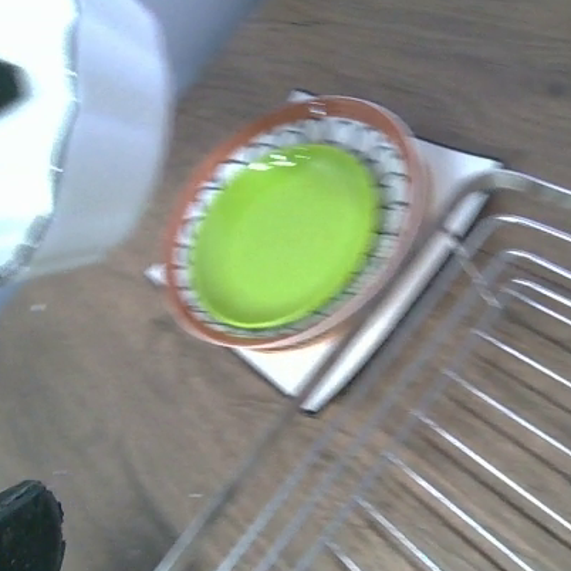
<question>Check whether the width of the green plate is under 0.09 meters.</question>
<answer>Nope</answer>
<question>Estimate how far from the lens the green plate is. I need it in metres. Tell me briefly.</question>
<answer>I'd estimate 0.411 meters.</answer>
